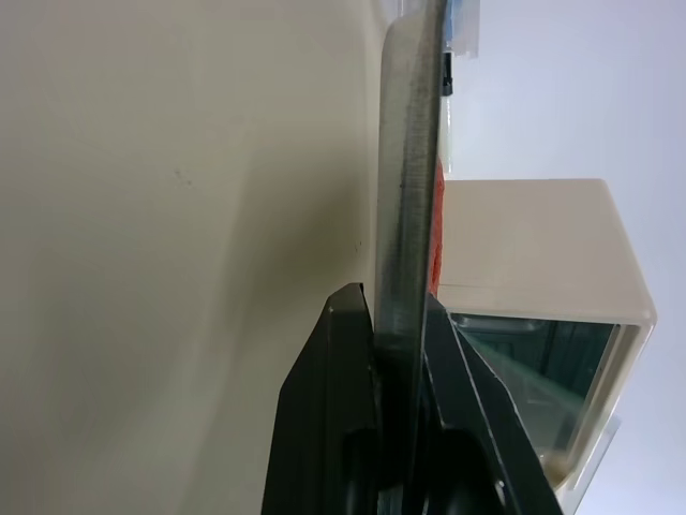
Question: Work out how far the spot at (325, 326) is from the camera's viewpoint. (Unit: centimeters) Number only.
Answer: 7.5

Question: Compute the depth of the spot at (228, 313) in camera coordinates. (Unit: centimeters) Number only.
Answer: 9.6

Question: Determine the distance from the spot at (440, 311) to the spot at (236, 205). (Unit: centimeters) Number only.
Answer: 5.3

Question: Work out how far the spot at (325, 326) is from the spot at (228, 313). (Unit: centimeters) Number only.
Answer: 3.1

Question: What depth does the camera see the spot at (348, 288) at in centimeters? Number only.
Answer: 8.7

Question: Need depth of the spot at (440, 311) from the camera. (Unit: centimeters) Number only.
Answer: 7.6

